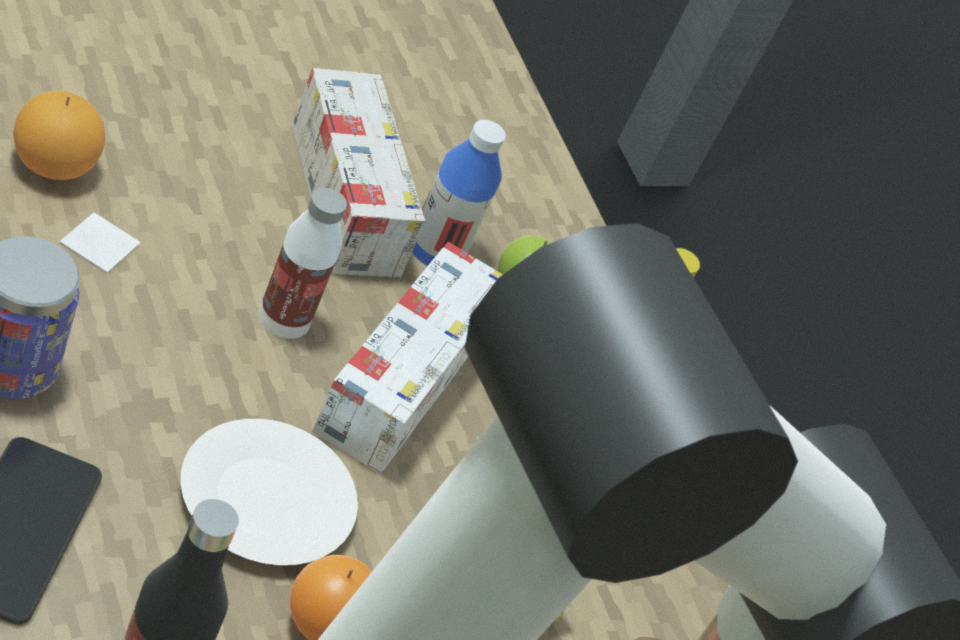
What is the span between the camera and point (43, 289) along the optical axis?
1468mm

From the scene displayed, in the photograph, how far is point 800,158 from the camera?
11.579 ft

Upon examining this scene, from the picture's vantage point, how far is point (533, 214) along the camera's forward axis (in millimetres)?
1901

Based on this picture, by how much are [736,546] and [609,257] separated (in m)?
0.16

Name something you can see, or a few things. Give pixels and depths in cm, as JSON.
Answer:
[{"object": "plate", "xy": [273, 489], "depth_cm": 155.4}]

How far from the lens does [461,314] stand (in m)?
1.67

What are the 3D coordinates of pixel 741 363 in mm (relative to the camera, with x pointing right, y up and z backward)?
(109, -18, -796)

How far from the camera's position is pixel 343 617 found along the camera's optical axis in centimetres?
91.7

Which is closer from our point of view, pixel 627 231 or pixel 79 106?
pixel 627 231

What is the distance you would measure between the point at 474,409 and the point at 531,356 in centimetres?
90.5

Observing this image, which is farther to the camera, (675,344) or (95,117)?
(95,117)

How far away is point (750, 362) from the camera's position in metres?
3.10

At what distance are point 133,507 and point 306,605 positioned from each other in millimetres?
171

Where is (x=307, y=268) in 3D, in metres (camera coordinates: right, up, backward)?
(-0.146, 0.044, -1.615)

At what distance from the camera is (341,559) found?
145.6 cm

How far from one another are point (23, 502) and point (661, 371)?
32.33 inches

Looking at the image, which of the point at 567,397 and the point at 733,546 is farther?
the point at 733,546

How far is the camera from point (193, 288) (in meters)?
1.68
